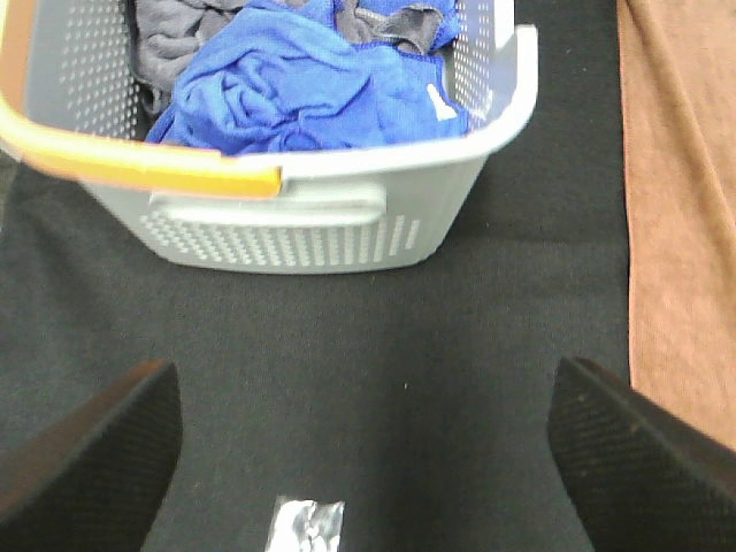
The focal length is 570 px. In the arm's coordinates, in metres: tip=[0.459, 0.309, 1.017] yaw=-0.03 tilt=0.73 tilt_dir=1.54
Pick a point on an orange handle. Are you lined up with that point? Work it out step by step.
Orange handle: pixel (151, 167)
Where the gripper would land if lowered straight down: (355, 449)
Offset right in the image ≈ -0.093 m
Offset up in the image ≈ 0.111 m
Image right, in the arm's axes = (cos(yaw), sin(yaw)) = (cos(-0.03), sin(-0.03)) = (1.000, -0.030)
Image up, in the arm's axes = (-sin(yaw), cos(yaw)) = (0.030, 1.000)
Move = offset right × image right + offset up × image up = -0.093 × (1.000, -0.030) + 0.111 × (0.030, 1.000) = (-0.090, 0.114) m
Target = tip + move = (0.459, 0.309) + (-0.090, 0.114) = (0.369, 0.423) m
Length of the move = √((-0.090)² + 0.114²) = 0.145 m
Lined up (within 0.02 m)? 0.145 ≥ 0.02, so no
